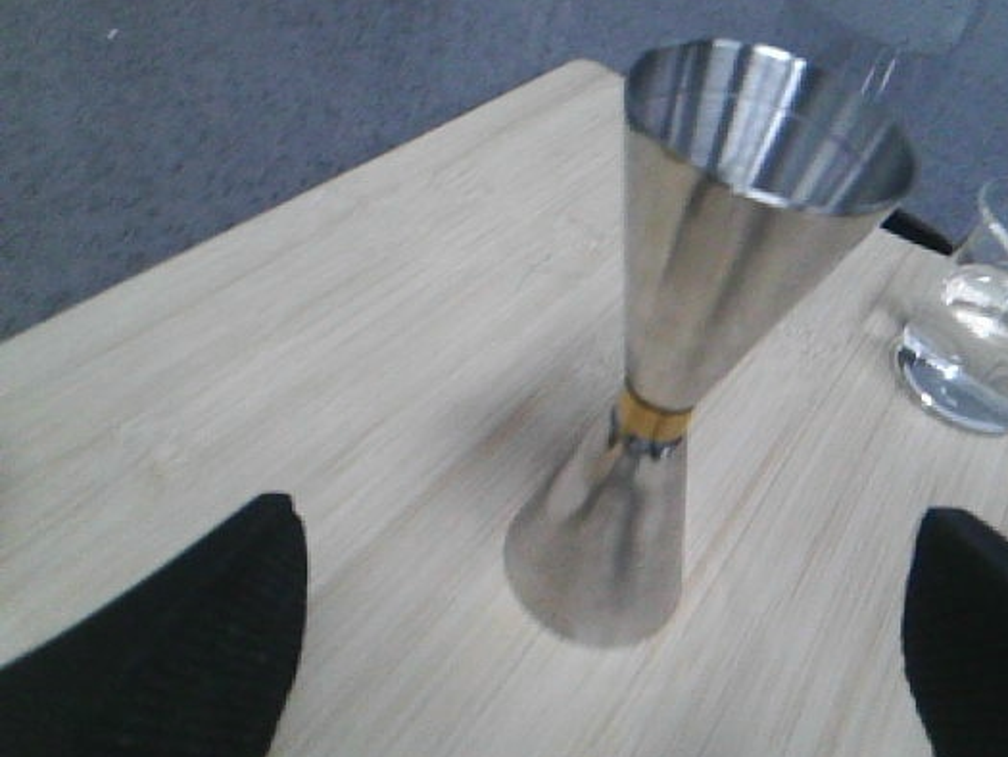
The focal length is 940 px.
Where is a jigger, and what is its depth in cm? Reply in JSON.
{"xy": [765, 168], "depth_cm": 16.6}
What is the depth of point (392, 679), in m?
0.18
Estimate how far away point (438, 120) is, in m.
0.37
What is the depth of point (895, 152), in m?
0.15
